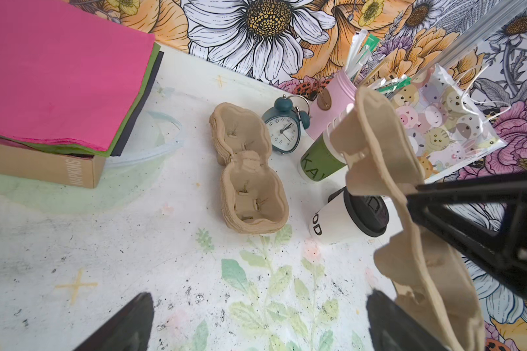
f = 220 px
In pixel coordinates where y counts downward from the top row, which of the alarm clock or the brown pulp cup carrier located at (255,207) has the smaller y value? The alarm clock.
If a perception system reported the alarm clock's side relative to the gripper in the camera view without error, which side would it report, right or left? Right.
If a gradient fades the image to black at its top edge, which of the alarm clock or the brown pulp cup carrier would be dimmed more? The alarm clock.
